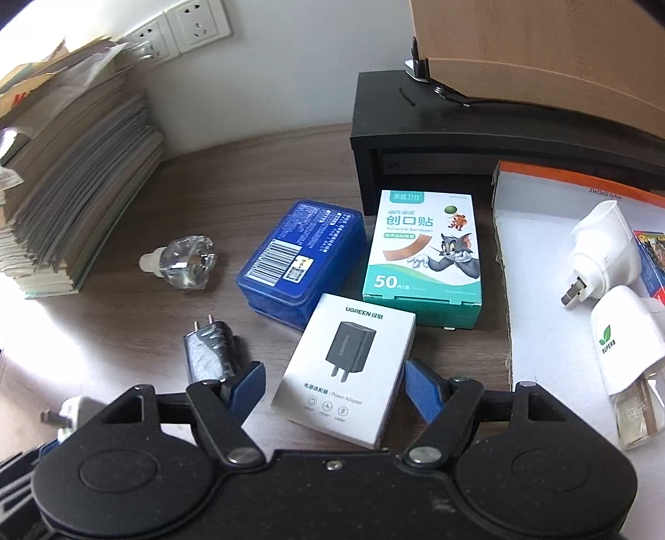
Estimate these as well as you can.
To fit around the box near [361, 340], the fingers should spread 6 cm.
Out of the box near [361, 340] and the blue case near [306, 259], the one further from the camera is the blue case.
